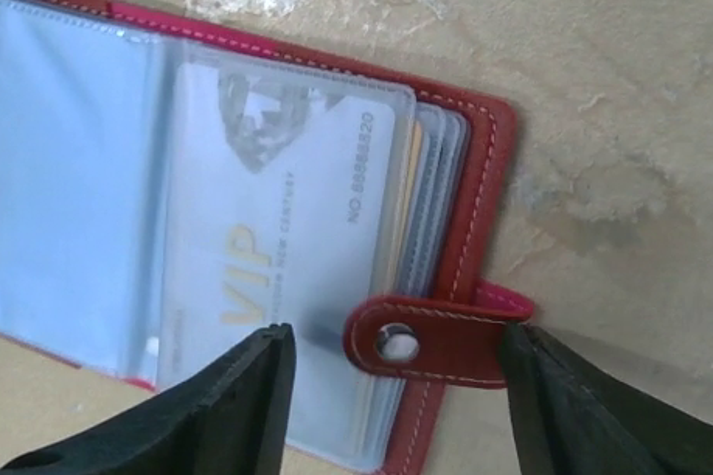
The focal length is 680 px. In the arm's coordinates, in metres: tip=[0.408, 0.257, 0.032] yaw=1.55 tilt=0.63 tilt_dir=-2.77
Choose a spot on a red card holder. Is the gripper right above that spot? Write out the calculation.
Red card holder: at (457, 318)
Spot straight below the gripper: (408, 300)
Gap right in the picture ≈ 0.011 m
Gap up in the picture ≈ -0.005 m
Picture right, in the arm's axes = (cos(yaw), sin(yaw)) = (cos(1.55), sin(1.55)) = (0.021, 1.000)
Picture up, in the arm's axes = (-sin(yaw), cos(yaw)) = (-1.000, 0.021)
Move = gap right × picture right + gap up × picture up = 0.011 × (0.021, 1.000) + (-0.005) × (-1.000, 0.021) = (0.005, 0.011) m
New position = tip + move = (0.408, 0.257) + (0.005, 0.011) = (0.413, 0.268) m
Distance to move = √(0.005² + 0.011²) = 0.012 m
Lined up (within 0.02 m)? 0.012 < 0.02, so yes
